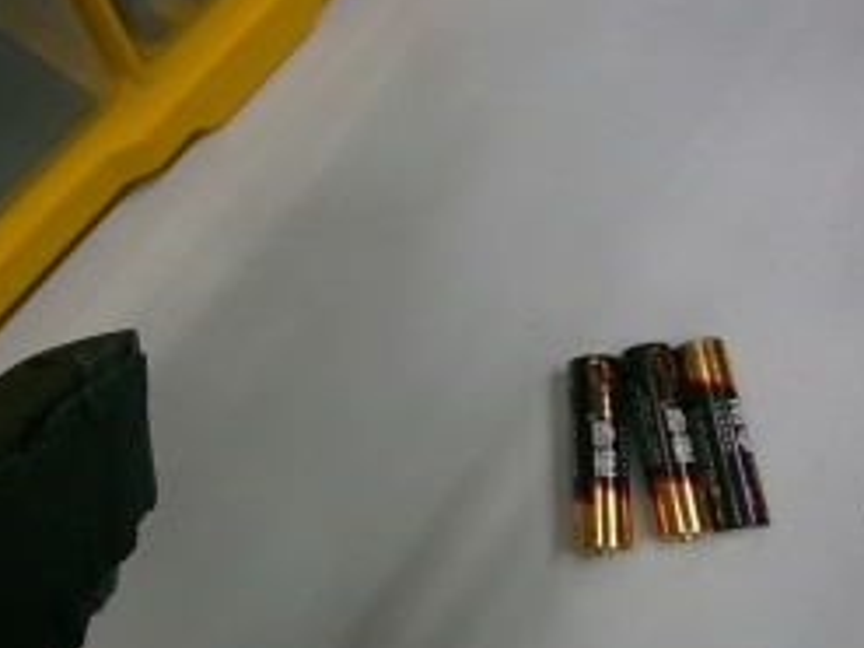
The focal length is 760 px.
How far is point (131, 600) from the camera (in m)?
0.18
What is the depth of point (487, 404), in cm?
20.3
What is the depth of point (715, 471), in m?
0.18
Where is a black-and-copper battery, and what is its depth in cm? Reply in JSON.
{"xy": [599, 380], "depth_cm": 19.2}
